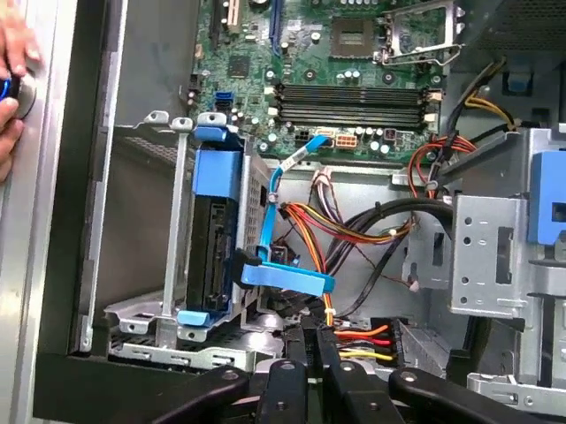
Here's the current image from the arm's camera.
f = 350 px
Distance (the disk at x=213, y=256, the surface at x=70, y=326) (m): 0.085
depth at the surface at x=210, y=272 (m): 0.202
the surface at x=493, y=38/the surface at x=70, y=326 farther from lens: surface at x=493, y=38
